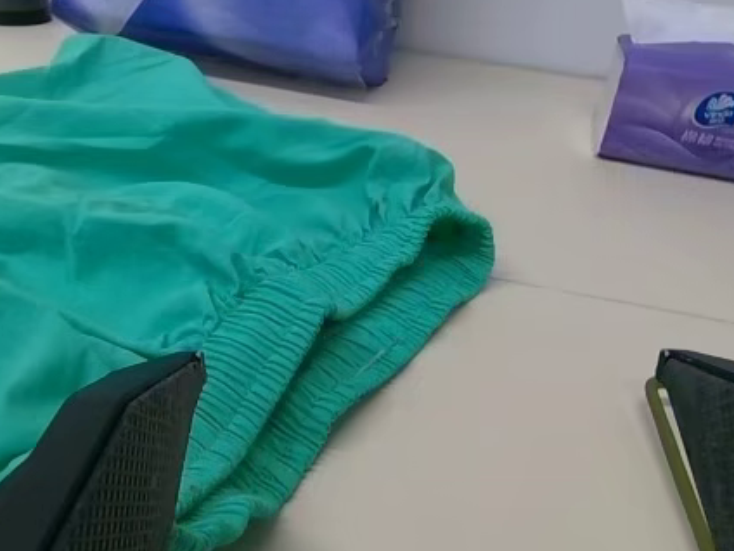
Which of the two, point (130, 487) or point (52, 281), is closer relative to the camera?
point (130, 487)

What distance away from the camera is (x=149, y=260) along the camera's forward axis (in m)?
0.234

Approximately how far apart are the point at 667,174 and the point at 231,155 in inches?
10.16

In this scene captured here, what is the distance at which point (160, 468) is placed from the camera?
82 mm

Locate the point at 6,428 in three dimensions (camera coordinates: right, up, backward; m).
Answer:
(-0.084, -0.036, -0.156)

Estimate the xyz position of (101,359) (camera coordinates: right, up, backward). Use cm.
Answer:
(-7.0, -2.2, -17.8)

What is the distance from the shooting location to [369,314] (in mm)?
234

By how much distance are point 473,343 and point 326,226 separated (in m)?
0.089

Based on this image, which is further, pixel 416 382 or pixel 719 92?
pixel 719 92

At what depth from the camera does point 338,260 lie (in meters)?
0.256

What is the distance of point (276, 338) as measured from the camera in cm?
19.8

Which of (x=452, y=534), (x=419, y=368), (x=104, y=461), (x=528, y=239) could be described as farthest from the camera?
(x=528, y=239)

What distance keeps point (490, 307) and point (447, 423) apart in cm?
7.2

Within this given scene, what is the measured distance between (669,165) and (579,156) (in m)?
0.052

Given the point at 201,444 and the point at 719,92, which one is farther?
the point at 719,92

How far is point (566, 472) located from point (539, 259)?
127 mm

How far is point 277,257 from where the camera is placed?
245 millimetres

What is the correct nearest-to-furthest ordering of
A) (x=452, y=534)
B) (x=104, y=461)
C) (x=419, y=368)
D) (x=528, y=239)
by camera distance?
(x=104, y=461), (x=452, y=534), (x=419, y=368), (x=528, y=239)

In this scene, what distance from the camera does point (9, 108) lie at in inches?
12.22

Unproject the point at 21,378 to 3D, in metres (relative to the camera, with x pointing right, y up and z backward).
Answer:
(-0.085, -0.026, -0.167)

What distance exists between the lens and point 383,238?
0.275 metres

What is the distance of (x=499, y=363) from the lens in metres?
0.221

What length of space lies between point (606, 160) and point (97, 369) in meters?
0.336
